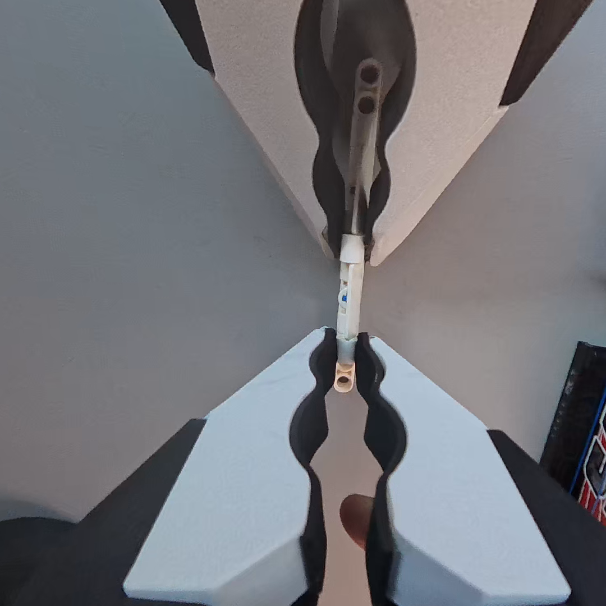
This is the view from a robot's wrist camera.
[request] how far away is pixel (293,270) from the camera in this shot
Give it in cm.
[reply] approximately 16.3 centimeters
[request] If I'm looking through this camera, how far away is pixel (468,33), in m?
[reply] approximately 0.088 meters
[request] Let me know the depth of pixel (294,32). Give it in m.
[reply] approximately 0.097 meters
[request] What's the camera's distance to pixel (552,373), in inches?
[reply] approximately 6.2 inches
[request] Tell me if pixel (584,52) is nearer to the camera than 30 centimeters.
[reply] yes
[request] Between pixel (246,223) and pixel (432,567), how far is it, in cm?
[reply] approximately 12.7 centimeters
